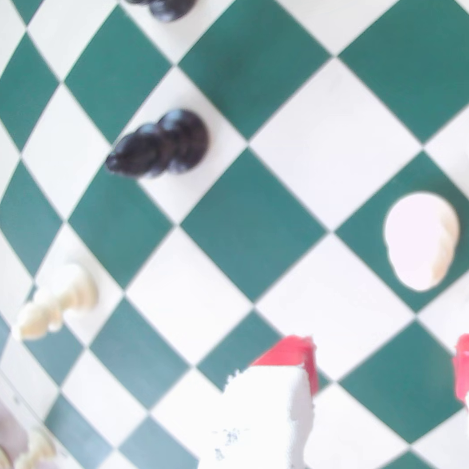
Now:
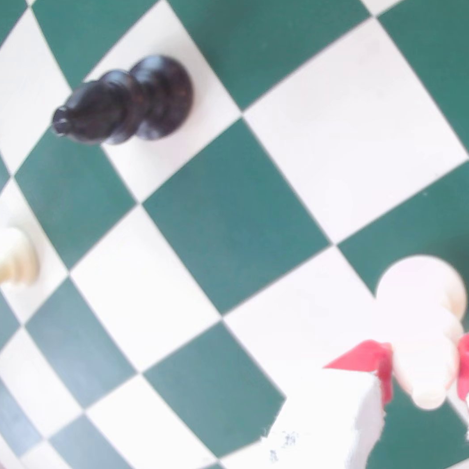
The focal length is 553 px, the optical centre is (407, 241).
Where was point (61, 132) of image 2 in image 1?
[113, 170]
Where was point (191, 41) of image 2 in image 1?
[202, 95]
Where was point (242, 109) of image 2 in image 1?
[247, 140]
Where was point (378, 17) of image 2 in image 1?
[338, 56]
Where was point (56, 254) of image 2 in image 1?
[111, 279]
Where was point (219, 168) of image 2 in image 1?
[237, 187]
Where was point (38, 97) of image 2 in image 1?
[80, 154]
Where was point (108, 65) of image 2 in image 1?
[139, 120]
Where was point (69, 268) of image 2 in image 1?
[124, 288]
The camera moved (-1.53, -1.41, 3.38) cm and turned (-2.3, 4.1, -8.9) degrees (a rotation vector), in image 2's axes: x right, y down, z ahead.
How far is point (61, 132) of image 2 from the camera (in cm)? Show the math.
Same point in image 1: (113, 170)
Lens distortion: too large to triangulate
Estimated depth ≈ 7.5 cm
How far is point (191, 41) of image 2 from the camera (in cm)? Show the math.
Same point in image 1: (202, 95)
Lens distortion: too large to triangulate
Estimated depth ≈ 11.0 cm
